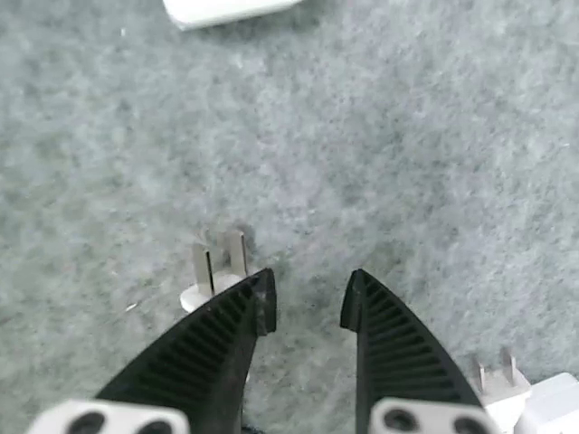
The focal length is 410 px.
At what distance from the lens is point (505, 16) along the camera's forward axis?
11.2cm

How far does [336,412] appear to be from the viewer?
0.507 ft

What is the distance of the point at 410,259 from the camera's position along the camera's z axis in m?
0.136

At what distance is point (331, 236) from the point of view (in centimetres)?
12.6

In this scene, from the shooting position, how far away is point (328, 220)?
0.408 feet

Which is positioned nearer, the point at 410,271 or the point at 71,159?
the point at 71,159

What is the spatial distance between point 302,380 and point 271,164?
80 millimetres

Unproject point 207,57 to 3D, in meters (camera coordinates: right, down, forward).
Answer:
(-0.022, -0.040, 0.101)

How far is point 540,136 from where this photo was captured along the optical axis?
128 mm

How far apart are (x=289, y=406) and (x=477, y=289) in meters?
0.080

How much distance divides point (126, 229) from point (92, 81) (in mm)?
39

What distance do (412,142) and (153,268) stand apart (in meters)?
0.085

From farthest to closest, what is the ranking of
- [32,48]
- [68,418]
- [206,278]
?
1. [206,278]
2. [32,48]
3. [68,418]

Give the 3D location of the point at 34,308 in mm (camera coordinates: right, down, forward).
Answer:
(-75, 26, 116)

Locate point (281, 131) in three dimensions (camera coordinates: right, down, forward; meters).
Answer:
(-0.004, -0.024, 0.112)

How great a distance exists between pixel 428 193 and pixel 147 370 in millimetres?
93

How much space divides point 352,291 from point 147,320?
6.3 cm

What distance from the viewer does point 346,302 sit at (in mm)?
119

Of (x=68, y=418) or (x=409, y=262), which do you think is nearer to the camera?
(x=68, y=418)

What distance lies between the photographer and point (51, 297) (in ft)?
0.381

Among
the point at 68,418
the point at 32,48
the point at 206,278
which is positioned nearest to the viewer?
the point at 68,418

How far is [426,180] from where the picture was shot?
0.413 feet

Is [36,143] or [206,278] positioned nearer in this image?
[36,143]
